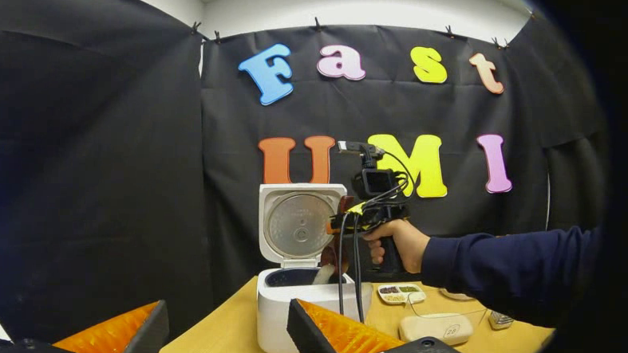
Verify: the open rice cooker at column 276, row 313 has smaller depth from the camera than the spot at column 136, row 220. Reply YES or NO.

YES

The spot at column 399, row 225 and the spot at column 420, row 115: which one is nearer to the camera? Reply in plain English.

It looks like the spot at column 399, row 225 is nearer.

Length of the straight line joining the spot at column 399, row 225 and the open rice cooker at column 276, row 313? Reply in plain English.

About 10.6 inches.

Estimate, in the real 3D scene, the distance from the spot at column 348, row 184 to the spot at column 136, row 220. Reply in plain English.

roughly 31.5 inches

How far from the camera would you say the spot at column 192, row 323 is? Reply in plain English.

32.1 inches, roughly.

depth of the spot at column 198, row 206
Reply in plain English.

That's 37.1 inches.

